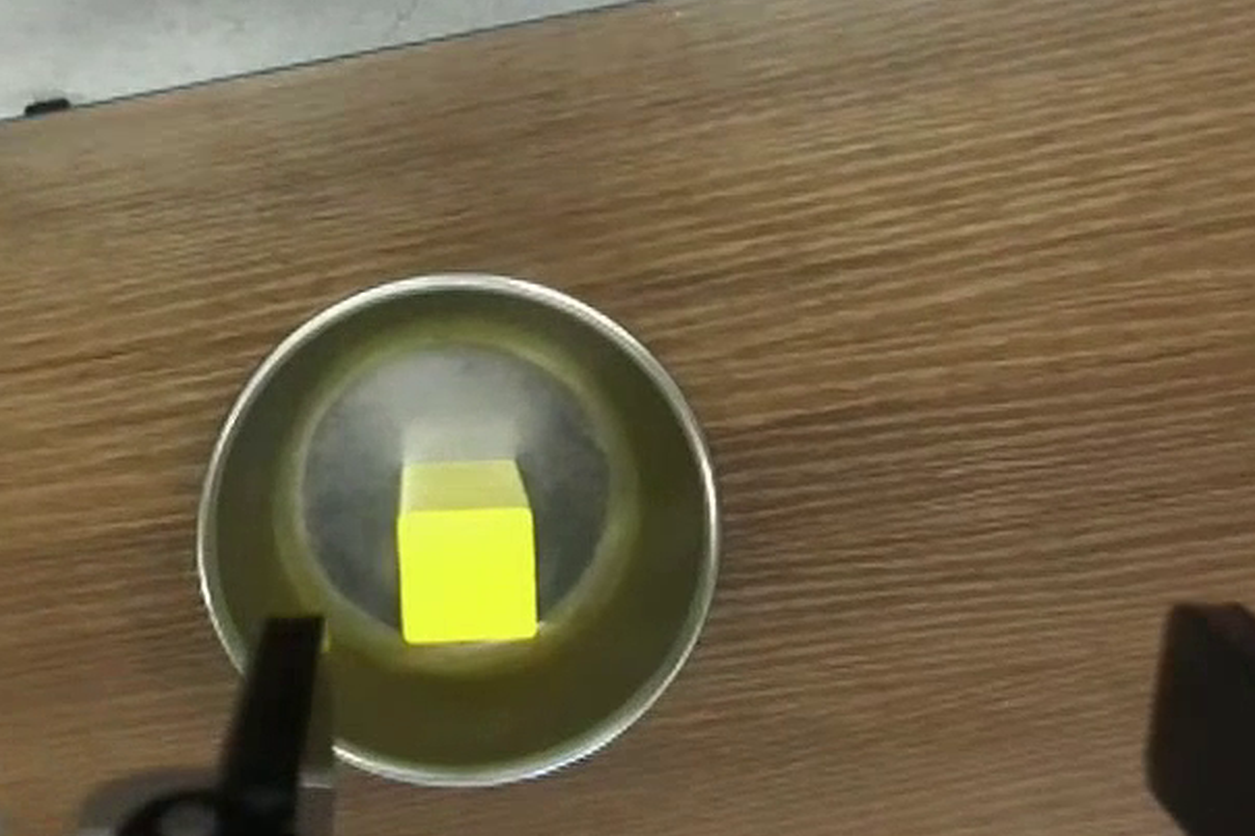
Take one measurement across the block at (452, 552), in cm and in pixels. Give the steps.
Actual span ≈ 2.9 cm
Edge pixels: (399, 554), (534, 549)
Span in the image = sqrt((534 - 399)^2 + (554 - 549)^2) = 135 px
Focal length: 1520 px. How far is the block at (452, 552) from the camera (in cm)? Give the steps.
Depth = focal length * actual span / span in the image = 1520 * 2.9 / 135 = 32.7 cm
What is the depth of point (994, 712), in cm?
40.5
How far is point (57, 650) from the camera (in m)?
0.404
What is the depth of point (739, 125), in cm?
37.2
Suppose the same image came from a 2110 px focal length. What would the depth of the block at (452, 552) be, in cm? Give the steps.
Depth = focal length * actual span / span in the image = 2110 * 2.9 / 135 = 45.3 cm
